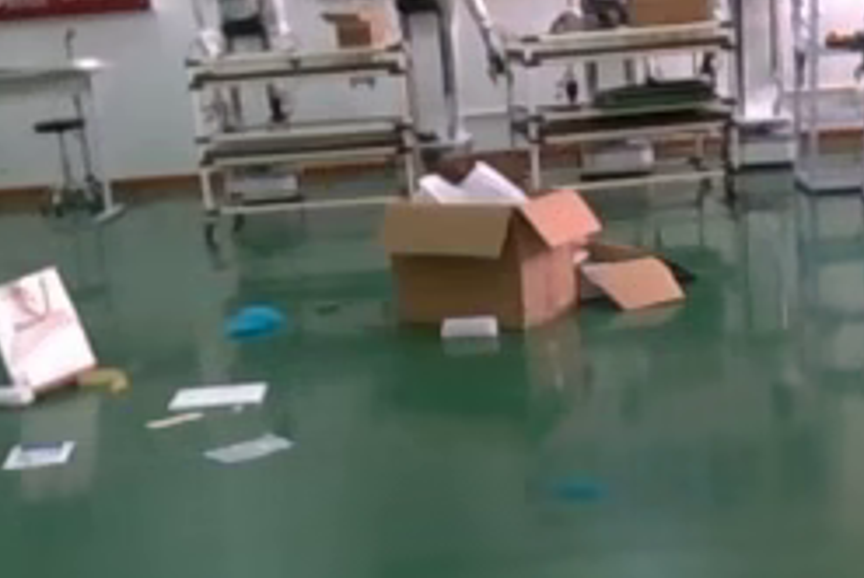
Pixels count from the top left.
[request] What's the box at column 466, row 257's width? Answer in m. Round it.
[reply] 0.3
[request] What's the real length of the box at column 466, row 257, longest dimension? Answer in m. Round it.
[reply] 0.6
